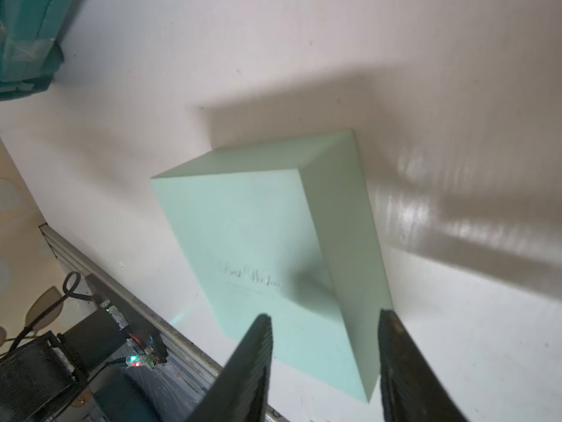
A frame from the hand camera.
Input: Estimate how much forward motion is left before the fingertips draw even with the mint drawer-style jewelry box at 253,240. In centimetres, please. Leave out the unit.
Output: 1.7
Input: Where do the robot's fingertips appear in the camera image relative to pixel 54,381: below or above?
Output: Above
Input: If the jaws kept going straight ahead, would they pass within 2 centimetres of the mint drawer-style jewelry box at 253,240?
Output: No
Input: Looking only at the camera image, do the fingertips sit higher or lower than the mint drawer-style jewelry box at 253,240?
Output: Lower
